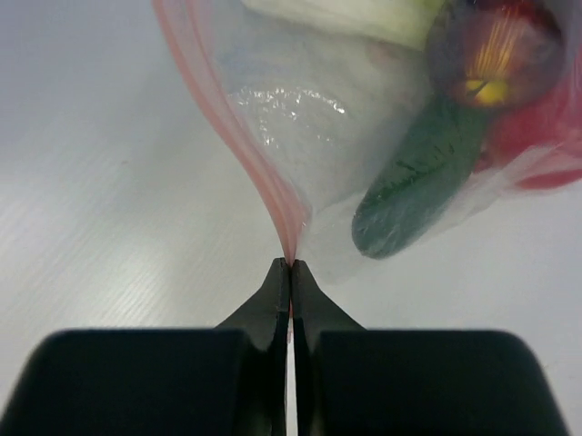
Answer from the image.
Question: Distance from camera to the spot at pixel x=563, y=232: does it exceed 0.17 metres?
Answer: yes

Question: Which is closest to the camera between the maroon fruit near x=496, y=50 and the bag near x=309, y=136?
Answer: the maroon fruit

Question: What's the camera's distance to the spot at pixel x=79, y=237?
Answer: 0.216 metres

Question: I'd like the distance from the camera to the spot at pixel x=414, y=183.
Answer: 0.246 metres

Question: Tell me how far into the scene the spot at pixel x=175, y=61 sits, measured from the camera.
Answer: 0.222 metres

